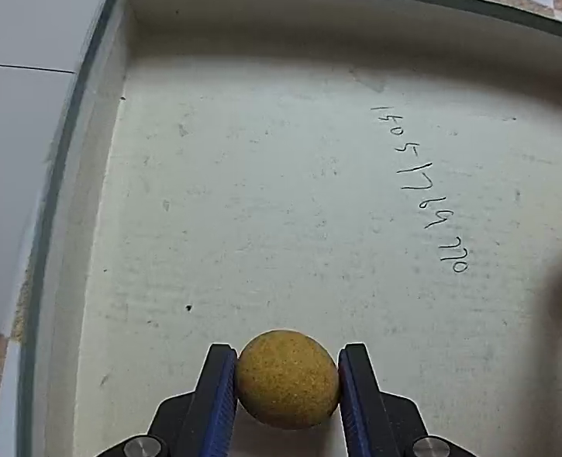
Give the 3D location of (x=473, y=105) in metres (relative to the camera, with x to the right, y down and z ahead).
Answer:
(0.072, -0.046, 0.165)

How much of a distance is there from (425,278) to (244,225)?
0.061 m

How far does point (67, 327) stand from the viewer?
13.6cm

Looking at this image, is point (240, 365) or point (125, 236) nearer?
point (240, 365)

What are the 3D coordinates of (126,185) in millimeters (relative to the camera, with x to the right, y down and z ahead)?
(-52, -14, 154)

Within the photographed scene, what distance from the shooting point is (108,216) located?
15.2 cm

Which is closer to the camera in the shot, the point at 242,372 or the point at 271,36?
the point at 242,372

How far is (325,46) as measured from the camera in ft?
0.553

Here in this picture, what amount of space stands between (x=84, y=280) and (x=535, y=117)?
0.575 ft

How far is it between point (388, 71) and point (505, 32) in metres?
0.048

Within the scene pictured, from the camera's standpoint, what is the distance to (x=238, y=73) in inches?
6.50

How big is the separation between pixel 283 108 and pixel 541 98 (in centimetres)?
10.5

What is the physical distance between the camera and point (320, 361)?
0.107 metres

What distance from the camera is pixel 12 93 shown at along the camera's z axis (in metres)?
0.807

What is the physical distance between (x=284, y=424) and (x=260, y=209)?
0.071m

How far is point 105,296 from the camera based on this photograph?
146 mm

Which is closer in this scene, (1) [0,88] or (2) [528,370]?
(2) [528,370]

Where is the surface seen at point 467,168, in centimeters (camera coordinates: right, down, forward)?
(6.6, -2.1, 15.9)

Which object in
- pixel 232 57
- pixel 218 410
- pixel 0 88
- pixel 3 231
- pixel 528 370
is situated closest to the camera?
pixel 218 410

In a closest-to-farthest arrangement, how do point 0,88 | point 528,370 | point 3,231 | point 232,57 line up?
point 528,370 → point 232,57 → point 3,231 → point 0,88

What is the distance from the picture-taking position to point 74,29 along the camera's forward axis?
0.841 m

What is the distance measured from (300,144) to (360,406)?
0.307 feet

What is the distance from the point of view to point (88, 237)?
14.8cm
